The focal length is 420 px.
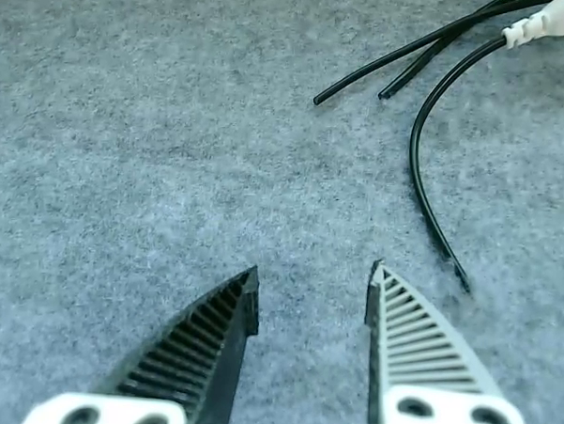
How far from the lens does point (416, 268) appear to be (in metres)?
0.164

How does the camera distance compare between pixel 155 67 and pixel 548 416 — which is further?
pixel 155 67

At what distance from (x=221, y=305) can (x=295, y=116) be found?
0.121m

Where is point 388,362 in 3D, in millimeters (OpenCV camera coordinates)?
(23, 32, 90)

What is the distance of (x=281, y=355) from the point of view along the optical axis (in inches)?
6.15

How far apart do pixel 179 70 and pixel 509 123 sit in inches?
6.68

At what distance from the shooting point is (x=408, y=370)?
8.7 centimetres

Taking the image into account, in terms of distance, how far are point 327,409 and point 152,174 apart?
130mm

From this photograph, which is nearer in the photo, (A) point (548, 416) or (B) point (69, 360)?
(A) point (548, 416)

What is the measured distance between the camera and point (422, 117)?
0.191 m

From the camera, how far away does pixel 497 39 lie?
20.0 centimetres

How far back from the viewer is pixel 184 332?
10.1 cm

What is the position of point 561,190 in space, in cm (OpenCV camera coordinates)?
(11.2, -0.9, 17.0)

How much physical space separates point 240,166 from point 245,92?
46mm

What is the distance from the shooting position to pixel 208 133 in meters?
0.212

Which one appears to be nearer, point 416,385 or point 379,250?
point 416,385

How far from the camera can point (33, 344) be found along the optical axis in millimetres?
173
